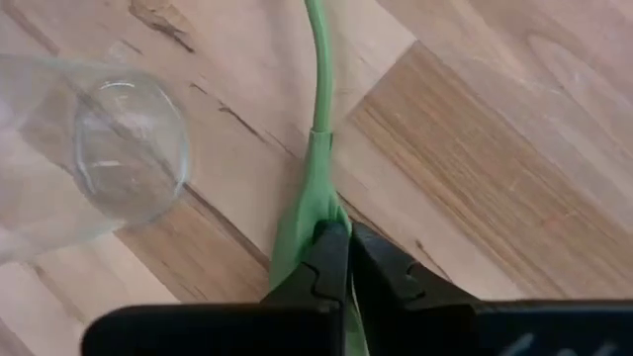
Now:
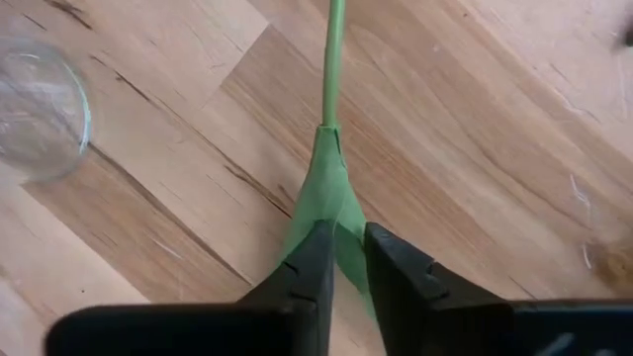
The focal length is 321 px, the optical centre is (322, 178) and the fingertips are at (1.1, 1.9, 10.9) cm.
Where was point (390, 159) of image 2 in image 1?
[575, 212]
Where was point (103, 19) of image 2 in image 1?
[206, 40]
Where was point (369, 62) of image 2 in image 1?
[555, 87]
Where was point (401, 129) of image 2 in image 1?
[596, 175]
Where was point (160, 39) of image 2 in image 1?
[275, 61]
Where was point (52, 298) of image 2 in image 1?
out of view
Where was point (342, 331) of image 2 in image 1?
out of view
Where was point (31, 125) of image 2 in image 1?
[122, 163]
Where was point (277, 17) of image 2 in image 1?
[428, 31]
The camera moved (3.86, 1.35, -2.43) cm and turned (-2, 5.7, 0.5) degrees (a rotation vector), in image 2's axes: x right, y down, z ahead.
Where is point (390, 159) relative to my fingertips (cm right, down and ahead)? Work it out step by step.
In image 1: (575, 212)
Lens distortion: small
With the camera's turn undone = (575, 212) rotated by (2, -5.7, -0.5) degrees = (526, 197)
Parallax in x = 526 - 390 = 136 px
Pixels from centre = 526 - 322 = 204 px
Depth = (focal length * move right - pixels from centre * move ahead) / parallax = (321 * 3.86 - 204 * (-2.43)) / 136 = (1239.06 - (-495.72)) / 136 = 1734.78 / 136 = 12.8 cm
Right of the camera = (x - centre x) * depth / focal length = (390 - 322) * 12.8 / 321 = 2.7 cm
Down from the camera = (y - centre y) * depth / focal length = (159 - 178) * 12.8 / 321 = -0.8 cm
From the fingertips = (right, down, depth) - fingertips = (2.7, -0.8, 12.8) - (1.1, 1.9, 10.9) = (1.6, -2.7, 1.9) cm
Would the fingertips close on that exact spot? no
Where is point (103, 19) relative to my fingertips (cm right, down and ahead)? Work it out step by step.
In image 1: (206, 40)
Lens distortion: small
With the camera's turn undone = (206, 40) rotated by (2, -5.7, -0.5) degrees = (165, 21)
Parallax in x = 165 - 103 = 62 px
Pixels from centre = 165 - 322 = -157 px
Depth = (focal length * move right - pixels from centre * move ahead) / parallax = (321 * 3.86 - (-157) * (-2.43)) / 62 = (1239.06 - 381.51) / 62 = 857.55 / 62 = 13.8 cm
Right of the camera ≈ -9.6 cm
Down from the camera ≈ -6.9 cm
From the fingertips = (right, down, depth) - fingertips = (-9.6, -6.9, 13.8) - (1.1, 1.9, 10.9) = (-10.7, -8.8, 2.9) cm
Would the fingertips close on that exact spot? no
